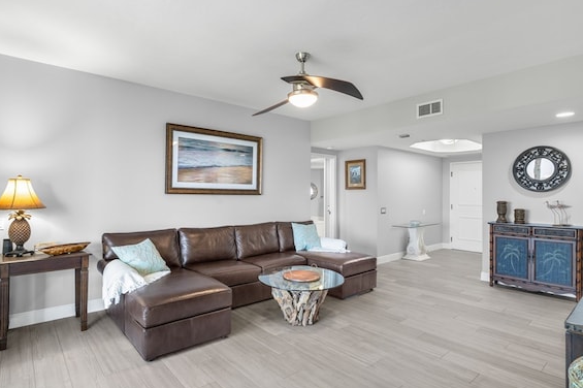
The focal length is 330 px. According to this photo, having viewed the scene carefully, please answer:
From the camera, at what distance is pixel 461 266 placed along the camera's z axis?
598cm

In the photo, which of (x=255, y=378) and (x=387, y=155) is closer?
(x=255, y=378)

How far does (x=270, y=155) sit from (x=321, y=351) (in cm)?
325

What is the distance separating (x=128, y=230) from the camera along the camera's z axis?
152 inches

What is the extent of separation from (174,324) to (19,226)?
173 cm

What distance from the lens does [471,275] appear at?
541cm

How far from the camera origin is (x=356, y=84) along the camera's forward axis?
388cm

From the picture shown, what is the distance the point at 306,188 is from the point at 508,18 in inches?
150

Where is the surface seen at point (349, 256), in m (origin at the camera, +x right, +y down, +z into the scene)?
(0.78, 0.84, 4.43)

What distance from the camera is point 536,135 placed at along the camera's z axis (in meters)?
4.65

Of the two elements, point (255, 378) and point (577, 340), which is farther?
point (255, 378)

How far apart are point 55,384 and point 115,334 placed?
79 centimetres

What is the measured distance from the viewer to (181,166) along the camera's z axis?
4.28 meters

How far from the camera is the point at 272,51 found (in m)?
3.02

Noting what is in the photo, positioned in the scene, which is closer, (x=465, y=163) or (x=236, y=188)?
(x=236, y=188)

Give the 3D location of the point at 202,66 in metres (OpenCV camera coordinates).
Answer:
(-0.93, -1.34, 3.40)

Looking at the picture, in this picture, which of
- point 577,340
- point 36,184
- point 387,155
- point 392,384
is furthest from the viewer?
point 387,155

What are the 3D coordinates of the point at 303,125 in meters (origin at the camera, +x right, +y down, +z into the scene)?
(0.22, -1.22, 5.77)

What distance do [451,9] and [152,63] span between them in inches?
108

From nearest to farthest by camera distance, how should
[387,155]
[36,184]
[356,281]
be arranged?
[36,184]
[356,281]
[387,155]

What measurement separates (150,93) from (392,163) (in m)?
4.58

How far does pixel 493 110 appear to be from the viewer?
3.69 metres

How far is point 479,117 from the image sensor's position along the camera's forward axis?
394cm
